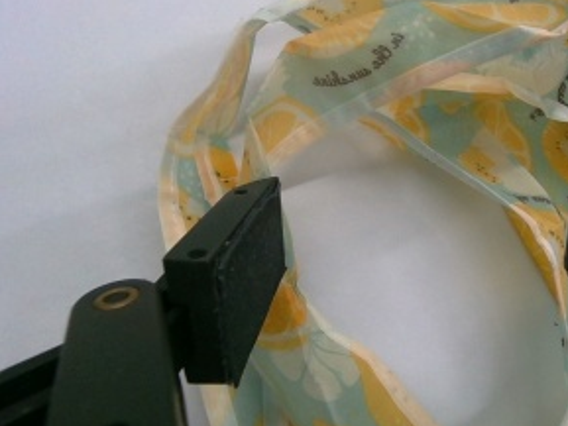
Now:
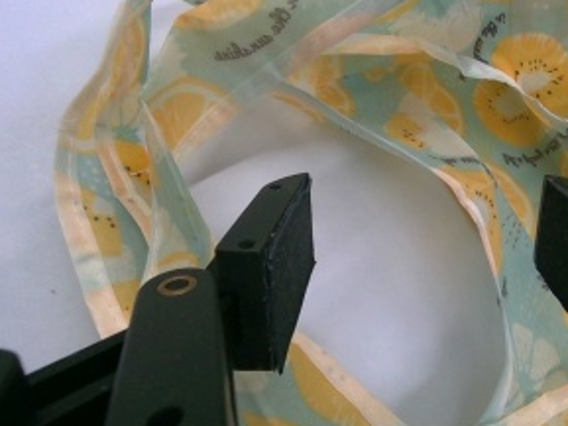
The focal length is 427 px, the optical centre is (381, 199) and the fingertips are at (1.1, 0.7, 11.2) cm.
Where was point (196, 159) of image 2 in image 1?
[280, 172]
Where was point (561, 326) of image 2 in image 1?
out of view
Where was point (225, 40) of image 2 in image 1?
[326, 68]
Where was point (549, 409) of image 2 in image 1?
out of view
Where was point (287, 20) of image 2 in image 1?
[388, 58]
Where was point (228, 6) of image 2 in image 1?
[335, 38]
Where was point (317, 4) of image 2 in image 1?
[419, 47]
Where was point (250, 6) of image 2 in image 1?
[356, 41]
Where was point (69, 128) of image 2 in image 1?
[177, 133]
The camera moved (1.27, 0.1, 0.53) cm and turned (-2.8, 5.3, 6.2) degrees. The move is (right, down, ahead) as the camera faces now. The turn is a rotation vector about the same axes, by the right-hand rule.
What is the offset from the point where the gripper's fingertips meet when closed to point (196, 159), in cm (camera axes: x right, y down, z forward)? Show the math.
Same point in image 1: (280, 172)
Lens distortion: small
With the camera's turn undone = (280, 172) rotated by (2.8, -5.3, -6.2) degrees = (233, 164)
Shift in x = 233 - 196 = 37 px
Pixels from centre = 233 - 381 = -148 px
Depth = (focal length × move right - pixels from centre × move ahead) / shift = (427 × 1.27 - (-148) × 0.53) / 37 = (542.29 - (-78.44)) / 37 = 620.73 / 37 = 16.8 cm
Right of the camera = (x - centre x) × depth / focal length = (196 - 381) × 16.8 / 427 = -7.3 cm
Down from the camera = (y - centre y) × depth / focal length = (159 - 199) × 16.8 / 427 = -1.6 cm
Offset = (right, down, depth) - fingertips = (-7.3, -1.6, 16.8) - (1.1, 0.7, 11.2) = (-8.4, -2.3, 5.6) cm
Between the fingers? no
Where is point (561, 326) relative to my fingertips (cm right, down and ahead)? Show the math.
Same point in image 1: out of view, so can't triangulate
Depth ≈ 17.4 cm
Right of the camera = (x - centre x) × depth / focal length = (561 - 381) × 17.4 / 427 = 7.3 cm
Down from the camera = (y - centre y) × depth / focal length = (326 - 199) × 17.4 / 427 = 5.2 cm
Offset = (right, down, depth) - fingertips = (7.3, 5.2, 17.4) - (1.1, 0.7, 11.2) = (6.2, 4.5, 6.2) cm
Between the fingers? no
